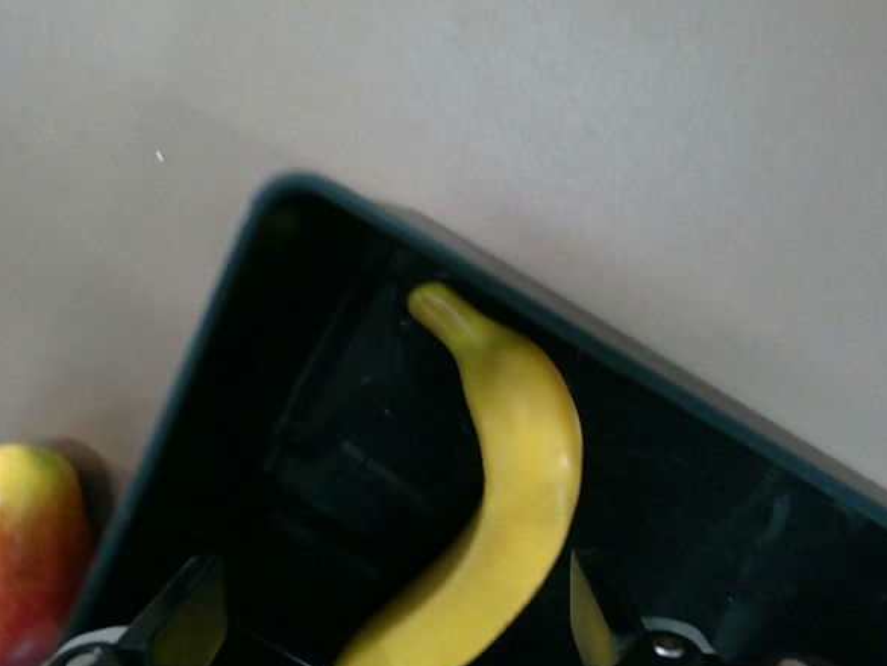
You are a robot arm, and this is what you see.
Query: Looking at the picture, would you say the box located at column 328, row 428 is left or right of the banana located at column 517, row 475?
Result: Left.
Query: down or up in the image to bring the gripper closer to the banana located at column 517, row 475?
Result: Up.
